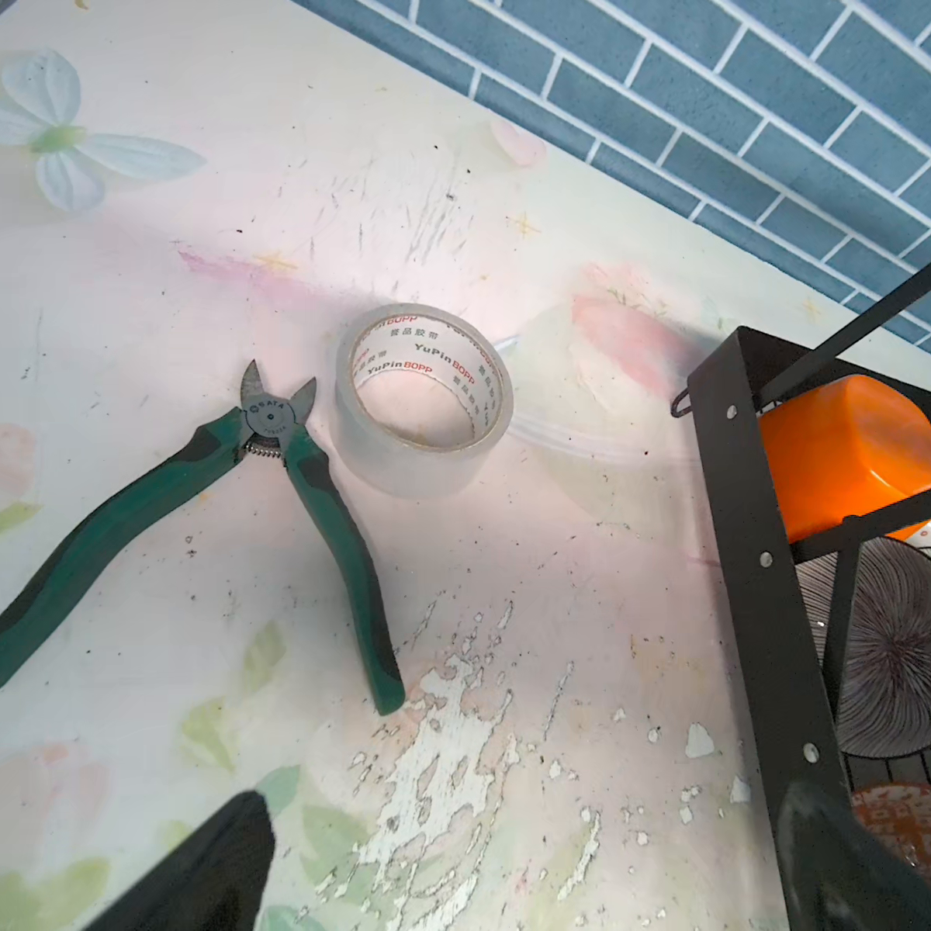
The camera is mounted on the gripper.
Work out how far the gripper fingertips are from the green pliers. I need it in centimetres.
about 22.7 centimeters

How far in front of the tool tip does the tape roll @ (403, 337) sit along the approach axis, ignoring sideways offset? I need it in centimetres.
about 24.6 centimeters

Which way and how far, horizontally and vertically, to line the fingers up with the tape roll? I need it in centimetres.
6.3 centimeters left and 3.5 centimeters up

